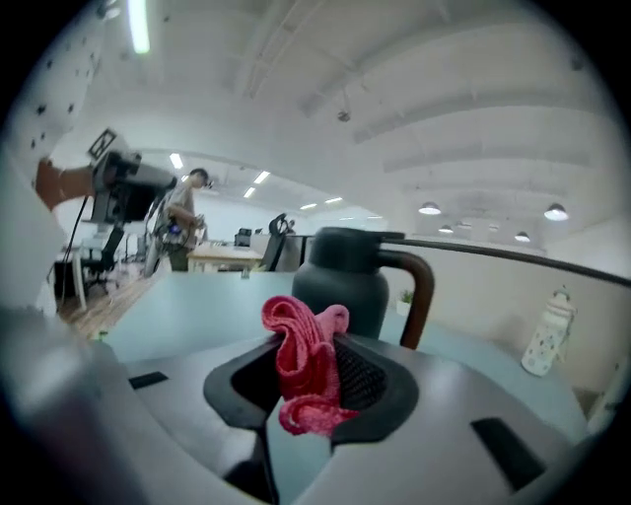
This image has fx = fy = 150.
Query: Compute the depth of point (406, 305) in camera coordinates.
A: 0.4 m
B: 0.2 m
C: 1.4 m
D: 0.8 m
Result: A
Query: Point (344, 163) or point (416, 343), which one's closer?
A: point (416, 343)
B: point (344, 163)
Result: A
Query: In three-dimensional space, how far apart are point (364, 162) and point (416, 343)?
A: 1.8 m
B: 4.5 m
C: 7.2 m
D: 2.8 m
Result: B
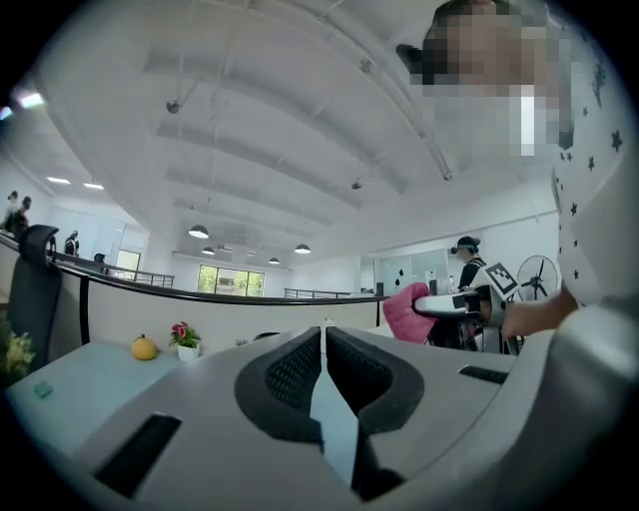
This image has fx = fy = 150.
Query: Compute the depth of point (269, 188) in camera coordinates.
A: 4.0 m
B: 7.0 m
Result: A
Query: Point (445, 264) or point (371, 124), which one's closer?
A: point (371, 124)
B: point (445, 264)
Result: A
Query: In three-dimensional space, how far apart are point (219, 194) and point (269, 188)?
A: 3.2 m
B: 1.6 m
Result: B
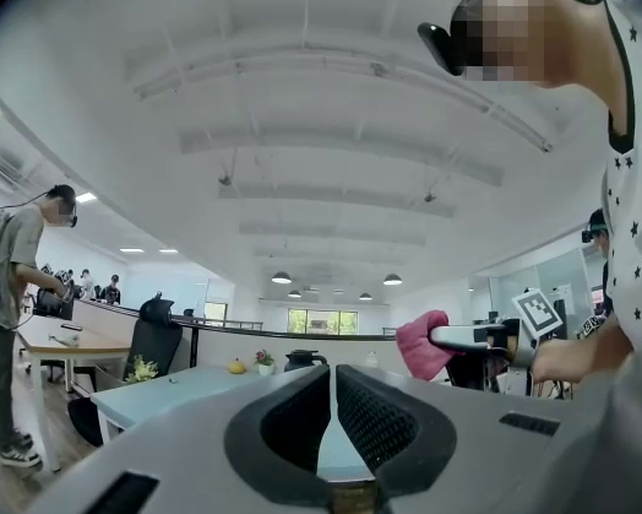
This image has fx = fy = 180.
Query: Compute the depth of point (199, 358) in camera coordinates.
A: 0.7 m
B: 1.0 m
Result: B
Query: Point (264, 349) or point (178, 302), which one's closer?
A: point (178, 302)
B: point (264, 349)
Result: B
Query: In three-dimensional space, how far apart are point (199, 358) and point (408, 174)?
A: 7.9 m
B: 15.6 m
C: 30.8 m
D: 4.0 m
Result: D
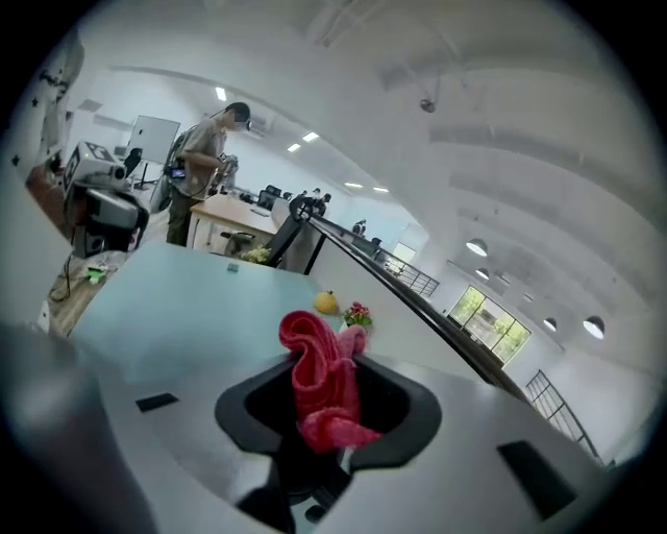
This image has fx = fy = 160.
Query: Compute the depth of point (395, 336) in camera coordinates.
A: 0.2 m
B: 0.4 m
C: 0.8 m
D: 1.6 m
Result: B
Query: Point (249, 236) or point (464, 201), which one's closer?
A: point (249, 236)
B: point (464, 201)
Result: A
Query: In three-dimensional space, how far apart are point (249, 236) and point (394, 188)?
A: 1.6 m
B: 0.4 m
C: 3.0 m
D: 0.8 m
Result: C
